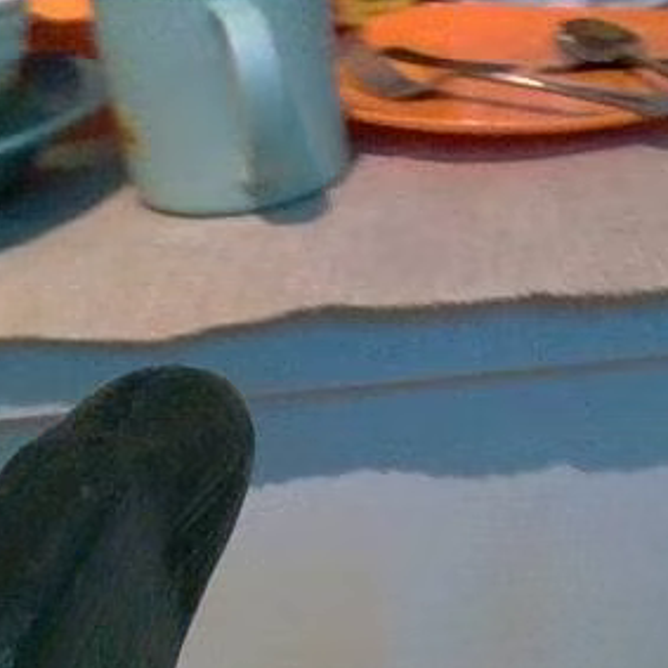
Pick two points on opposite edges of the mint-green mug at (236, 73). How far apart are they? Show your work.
Physical size ≈ 7.1 cm
Endpoints: (112, 89), (334, 61)
Size in the image = √((334 - 112)² + (89 - 61)²) = 224 px
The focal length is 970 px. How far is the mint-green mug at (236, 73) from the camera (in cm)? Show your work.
Distance from the camera = focal length · physical size / size in the image = 970 · 7.1 / 224 = 30.7 cm
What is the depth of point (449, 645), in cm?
35.3
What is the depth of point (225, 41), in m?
0.28
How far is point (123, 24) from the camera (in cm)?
28.5
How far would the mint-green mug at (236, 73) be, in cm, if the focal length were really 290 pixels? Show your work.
Distance from the camera = focal length · physical size / size in the image = 290 · 7.1 / 224 = 9.2 cm
